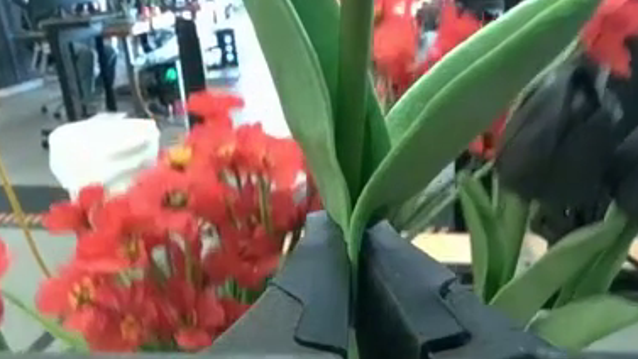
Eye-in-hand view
How far does the spot at pixel <312, 278> lie from the point of view of this shot in mm?
77 mm
Is the spot at pixel <134, 51> further back in the scene than the spot at pixel <317, 248>?
Yes
Checking: how far is the spot at pixel <185, 253> from the spot at pixel <400, 180> in mm?
138 mm
closer to camera: the spot at pixel <254, 183> or the spot at pixel <400, 180>?
The spot at pixel <400, 180>
I need to know: is the spot at pixel <68, 11> nearer the camera than the spot at pixel <185, 253> is?
No
